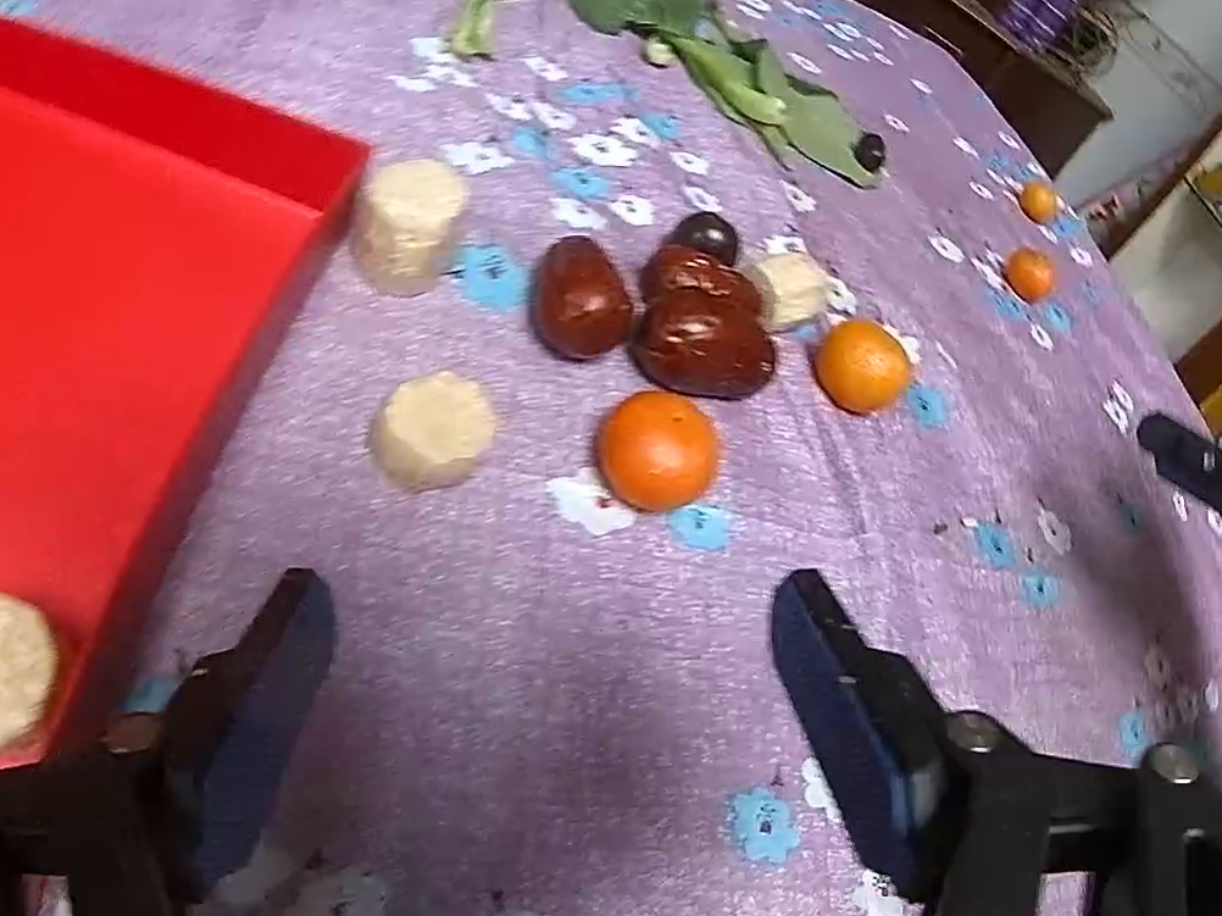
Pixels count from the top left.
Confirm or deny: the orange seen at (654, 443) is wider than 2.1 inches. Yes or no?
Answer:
no
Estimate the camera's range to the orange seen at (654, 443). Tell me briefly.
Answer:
Depth: 7.8 inches.
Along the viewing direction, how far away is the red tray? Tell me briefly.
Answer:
7.6 inches.
